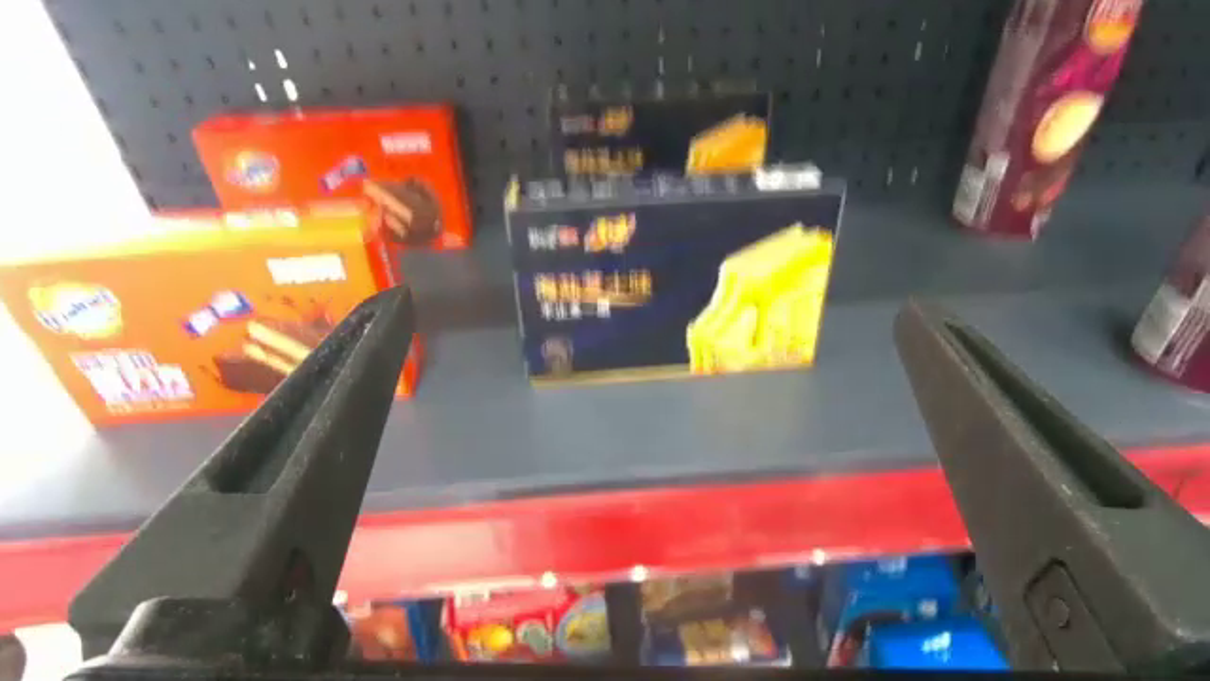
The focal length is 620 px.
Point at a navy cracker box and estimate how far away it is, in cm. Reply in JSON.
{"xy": [674, 265], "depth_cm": 30.4}
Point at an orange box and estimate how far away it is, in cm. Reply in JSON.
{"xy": [174, 318], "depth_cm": 30.3}
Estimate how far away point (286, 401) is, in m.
0.090
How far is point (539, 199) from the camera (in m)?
0.290
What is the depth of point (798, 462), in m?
0.294
